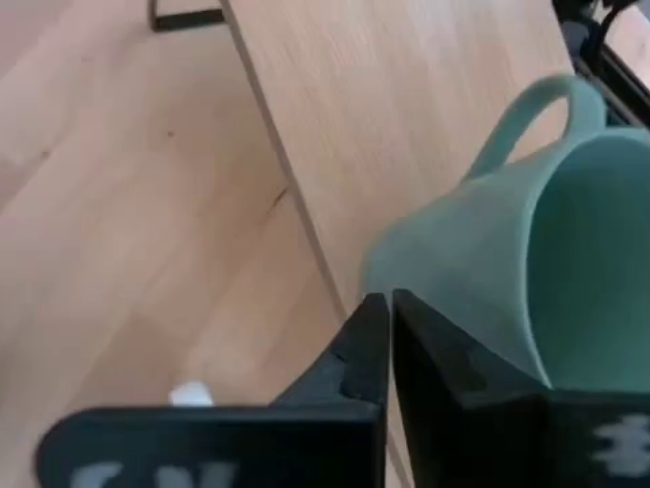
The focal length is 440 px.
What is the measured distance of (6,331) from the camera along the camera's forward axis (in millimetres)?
256

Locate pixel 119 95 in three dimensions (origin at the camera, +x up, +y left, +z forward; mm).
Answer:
(99, 137, 297)

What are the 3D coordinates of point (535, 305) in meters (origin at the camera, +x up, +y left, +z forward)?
(-0.024, -0.081, 0.166)

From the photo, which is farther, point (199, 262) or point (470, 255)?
point (199, 262)

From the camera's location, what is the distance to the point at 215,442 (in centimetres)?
3.5

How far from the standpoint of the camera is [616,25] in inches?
20.08

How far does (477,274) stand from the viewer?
110mm

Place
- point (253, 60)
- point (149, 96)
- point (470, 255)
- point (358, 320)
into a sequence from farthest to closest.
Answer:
point (149, 96) → point (253, 60) → point (470, 255) → point (358, 320)

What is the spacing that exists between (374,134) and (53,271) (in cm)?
20.9

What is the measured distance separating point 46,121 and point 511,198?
0.286 m

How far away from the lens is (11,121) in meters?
0.271

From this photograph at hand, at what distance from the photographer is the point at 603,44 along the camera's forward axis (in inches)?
17.56

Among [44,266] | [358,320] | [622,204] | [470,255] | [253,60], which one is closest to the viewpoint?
[358,320]

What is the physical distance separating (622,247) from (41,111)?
319 mm

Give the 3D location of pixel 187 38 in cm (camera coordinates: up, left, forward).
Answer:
(14.7, 9.8, 31.8)

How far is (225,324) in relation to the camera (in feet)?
1.002

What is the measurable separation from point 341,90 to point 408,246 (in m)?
0.091

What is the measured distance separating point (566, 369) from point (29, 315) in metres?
0.280

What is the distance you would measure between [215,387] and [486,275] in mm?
239

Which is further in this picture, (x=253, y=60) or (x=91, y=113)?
(x=91, y=113)

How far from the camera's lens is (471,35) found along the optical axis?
0.769 ft

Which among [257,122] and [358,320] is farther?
[257,122]

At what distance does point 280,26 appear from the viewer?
19.2 cm
